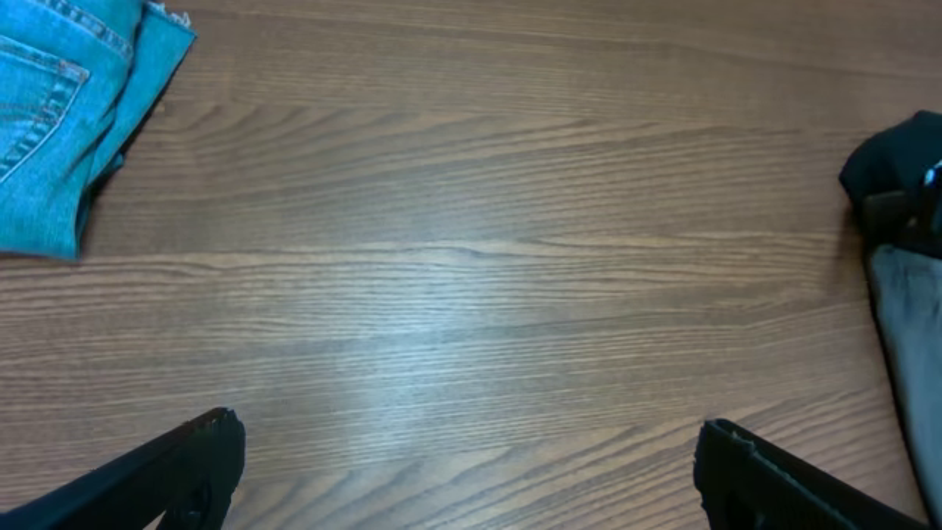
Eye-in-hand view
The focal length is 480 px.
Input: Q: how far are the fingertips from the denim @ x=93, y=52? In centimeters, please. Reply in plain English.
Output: The straight-line distance between the gripper tips and the denim @ x=93, y=52 is 38 cm.
